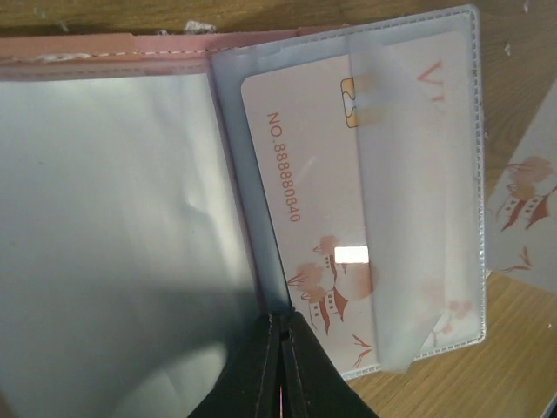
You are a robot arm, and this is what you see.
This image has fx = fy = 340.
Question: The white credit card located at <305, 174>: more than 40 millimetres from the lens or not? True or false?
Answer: true

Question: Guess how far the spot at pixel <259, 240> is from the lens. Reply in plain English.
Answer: From where the picture was taken, the spot at pixel <259, 240> is about 89 millimetres away.

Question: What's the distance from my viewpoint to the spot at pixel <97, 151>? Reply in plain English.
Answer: From the lens, the spot at pixel <97, 151> is about 70 millimetres away.

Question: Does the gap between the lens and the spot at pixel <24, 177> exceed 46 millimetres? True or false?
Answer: true

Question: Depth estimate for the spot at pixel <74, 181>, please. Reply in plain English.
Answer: Measured from the camera, the spot at pixel <74, 181> is 68 millimetres away.

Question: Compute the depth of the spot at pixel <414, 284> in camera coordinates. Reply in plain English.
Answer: From the viewpoint of this photo, the spot at pixel <414, 284> is 98 millimetres away.

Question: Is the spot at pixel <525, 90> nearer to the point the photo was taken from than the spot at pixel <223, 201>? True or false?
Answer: false

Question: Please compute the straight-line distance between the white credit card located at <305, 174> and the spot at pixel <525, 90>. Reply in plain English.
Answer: The spot at pixel <525, 90> lies at a distance from the white credit card located at <305, 174> of about 155 millimetres.

